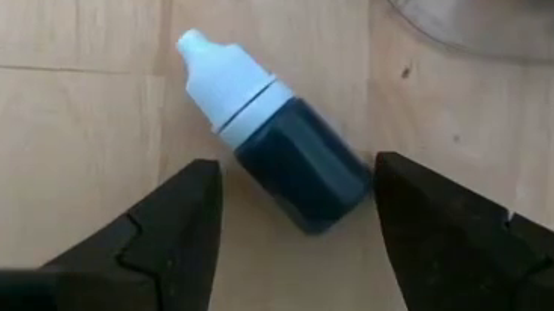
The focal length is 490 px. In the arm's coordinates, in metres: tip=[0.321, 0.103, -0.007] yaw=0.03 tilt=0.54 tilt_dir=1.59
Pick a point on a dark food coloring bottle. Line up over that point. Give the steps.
Dark food coloring bottle: at (286, 144)
Where the gripper would land: (299, 172)
Error right in the image ≈ -0.004 m
Error up in the image ≈ 0.005 m
Image right, in the arm's axes = (cos(yaw), sin(yaw)) = (cos(0.03), sin(0.03)) = (1.000, 0.030)
Image up, in the arm's axes = (-sin(yaw), cos(yaw)) = (-0.030, 1.000)
Move = error right × image right + error up × image up = -0.004 × (1.000, 0.030) + 0.005 × (-0.030, 1.000) = (-0.004, 0.005) m
New position = tip + move = (0.321, 0.103) + (-0.004, 0.005) = (0.317, 0.108) m
Length of the move = √((-0.004)² + 0.005²) = 0.006 m
Lined up before the move (within 0.02 m)? 0.006 < 0.02, so yes
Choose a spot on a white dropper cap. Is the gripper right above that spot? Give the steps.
White dropper cap: at (231, 86)
Where the gripper would land: (299, 172)
Error right in the image ≈ -0.015 m
Error up in the image ≈ 0.016 m
Image right, in the arm's axes = (cos(yaw), sin(yaw)) = (cos(0.03), sin(0.03)) = (1.000, 0.030)
Image up, in the arm's axes = (-sin(yaw), cos(yaw)) = (-0.030, 1.000)
Move = error right × image right + error up × image up = -0.015 × (1.000, 0.030) + 0.016 × (-0.030, 1.000) = (-0.015, 0.016) m
New position = tip + move = (0.321, 0.103) + (-0.015, 0.016) = (0.306, 0.119) m
Length of the move = √((-0.015)² + 0.016²) = 0.022 m
Lined up (within 0.02 m)? 0.022 ≥ 0.02, so no
